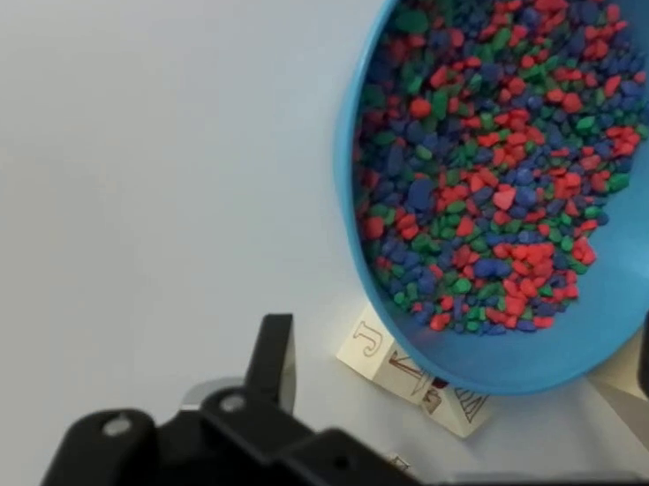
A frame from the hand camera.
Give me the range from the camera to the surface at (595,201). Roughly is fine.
Approx. 28 centimetres

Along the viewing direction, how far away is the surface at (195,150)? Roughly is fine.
Approx. 24 centimetres

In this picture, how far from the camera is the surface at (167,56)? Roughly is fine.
Approx. 23 centimetres

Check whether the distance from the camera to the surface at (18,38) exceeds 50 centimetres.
No

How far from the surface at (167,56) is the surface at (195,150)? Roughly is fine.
Approx. 3 centimetres

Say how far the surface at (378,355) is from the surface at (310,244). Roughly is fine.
Approx. 5 centimetres

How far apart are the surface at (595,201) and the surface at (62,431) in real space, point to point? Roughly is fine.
Approx. 24 centimetres

